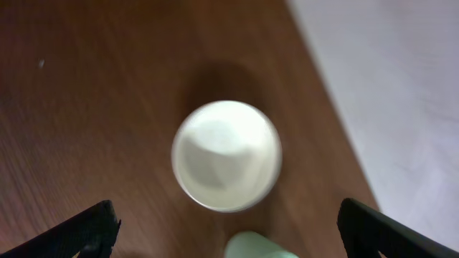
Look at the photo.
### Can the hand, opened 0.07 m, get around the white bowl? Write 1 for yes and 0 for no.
0

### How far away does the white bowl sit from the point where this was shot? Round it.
approximately 0.30 m

